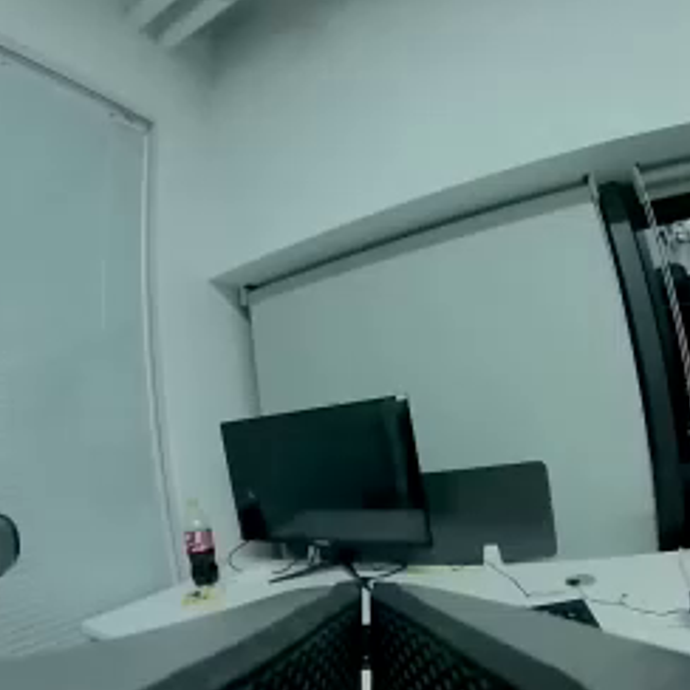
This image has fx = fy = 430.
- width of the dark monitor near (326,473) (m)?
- Somewhere near 0.381 m.
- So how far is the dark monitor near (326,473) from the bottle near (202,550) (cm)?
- About 46.6 cm apart.
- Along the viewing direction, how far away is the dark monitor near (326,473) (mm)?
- It's roughly 1102 mm from the lens.
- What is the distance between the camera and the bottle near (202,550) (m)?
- The depth is 1.173 m.
